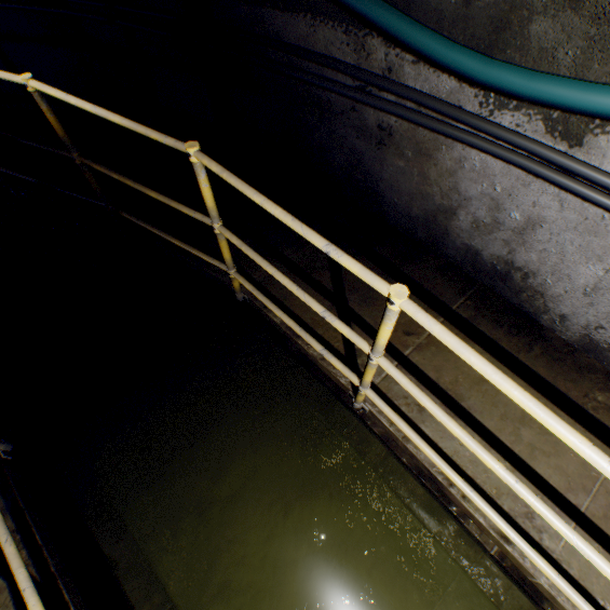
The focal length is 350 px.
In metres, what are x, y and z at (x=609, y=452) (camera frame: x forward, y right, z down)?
(2.06, 1.82, 0.88)

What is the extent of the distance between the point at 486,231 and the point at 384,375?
1236mm

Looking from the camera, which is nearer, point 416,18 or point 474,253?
point 416,18

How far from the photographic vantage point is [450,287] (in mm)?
2710

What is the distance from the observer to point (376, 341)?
1501 millimetres

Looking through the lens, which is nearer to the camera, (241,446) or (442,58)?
(442,58)

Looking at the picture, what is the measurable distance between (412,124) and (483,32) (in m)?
0.64

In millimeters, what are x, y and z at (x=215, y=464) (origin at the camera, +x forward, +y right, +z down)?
(2982, -767, 1370)

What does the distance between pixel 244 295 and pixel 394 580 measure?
239cm

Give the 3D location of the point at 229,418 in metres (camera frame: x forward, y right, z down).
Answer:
(3.19, -0.69, 1.04)

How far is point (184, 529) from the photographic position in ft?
8.99

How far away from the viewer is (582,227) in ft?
6.33

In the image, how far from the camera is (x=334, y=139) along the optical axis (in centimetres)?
284

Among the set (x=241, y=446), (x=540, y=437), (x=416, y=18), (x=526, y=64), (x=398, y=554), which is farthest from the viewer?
(x=241, y=446)

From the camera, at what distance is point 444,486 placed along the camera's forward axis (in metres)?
2.01

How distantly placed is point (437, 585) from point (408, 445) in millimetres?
1303

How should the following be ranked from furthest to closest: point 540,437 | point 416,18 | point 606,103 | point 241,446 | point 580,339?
1. point 241,446
2. point 580,339
3. point 540,437
4. point 416,18
5. point 606,103

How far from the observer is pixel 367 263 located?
2852 millimetres

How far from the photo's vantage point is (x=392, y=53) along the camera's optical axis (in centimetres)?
209

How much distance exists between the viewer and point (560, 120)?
5.57 feet

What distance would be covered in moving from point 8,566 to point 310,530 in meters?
1.87

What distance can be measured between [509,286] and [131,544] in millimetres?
3398

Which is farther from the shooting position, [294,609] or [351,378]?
[294,609]
